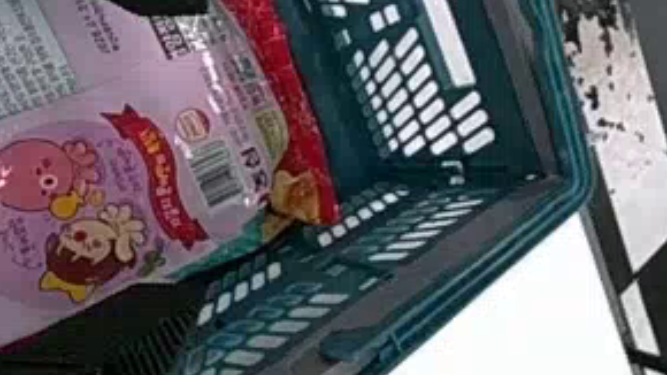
From the image, estimate how long the barcode @ [210, 164] really is. -> 0.027 metres.
Would you mind estimating how wide the barcode @ [210, 164] is? -> 0.016 metres.
